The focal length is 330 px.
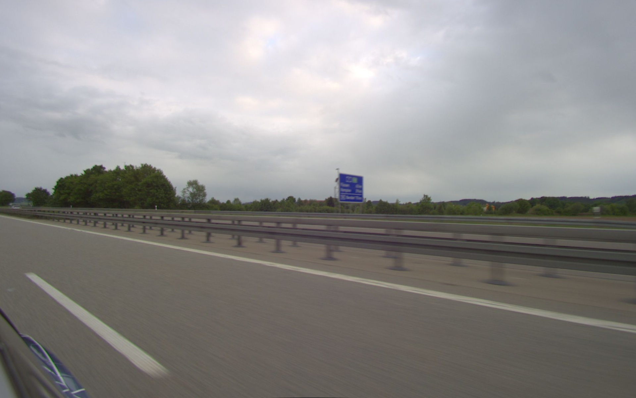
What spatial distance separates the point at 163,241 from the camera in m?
13.3

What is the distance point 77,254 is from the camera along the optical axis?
10.1 meters

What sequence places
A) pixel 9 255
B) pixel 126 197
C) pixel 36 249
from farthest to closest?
pixel 126 197 → pixel 36 249 → pixel 9 255

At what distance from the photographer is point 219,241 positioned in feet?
46.5

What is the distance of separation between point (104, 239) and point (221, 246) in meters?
6.14

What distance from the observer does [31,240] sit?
14.2 m

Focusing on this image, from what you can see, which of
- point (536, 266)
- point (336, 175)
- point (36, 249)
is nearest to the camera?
point (536, 266)

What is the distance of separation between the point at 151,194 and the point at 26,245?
175ft

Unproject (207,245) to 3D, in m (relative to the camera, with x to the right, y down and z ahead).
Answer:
(-3.91, 1.70, 12.20)

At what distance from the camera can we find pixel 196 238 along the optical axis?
1589cm

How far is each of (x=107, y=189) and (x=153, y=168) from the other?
1260cm

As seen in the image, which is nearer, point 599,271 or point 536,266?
point 599,271

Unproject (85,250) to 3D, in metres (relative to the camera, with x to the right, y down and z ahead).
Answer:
(-7.58, 1.69, 11.01)

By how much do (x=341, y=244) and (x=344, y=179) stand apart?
71.0 feet

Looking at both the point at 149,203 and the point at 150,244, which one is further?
the point at 149,203

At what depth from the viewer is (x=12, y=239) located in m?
14.8

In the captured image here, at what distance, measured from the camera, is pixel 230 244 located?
12721 millimetres

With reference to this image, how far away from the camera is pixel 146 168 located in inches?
2764

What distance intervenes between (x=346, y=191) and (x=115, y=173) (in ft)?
219

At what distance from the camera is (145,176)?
2741 inches

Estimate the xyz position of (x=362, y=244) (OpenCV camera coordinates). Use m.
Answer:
(1.14, 1.05, 7.62)

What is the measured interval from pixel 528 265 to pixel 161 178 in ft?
226

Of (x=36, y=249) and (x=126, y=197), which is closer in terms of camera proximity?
(x=36, y=249)
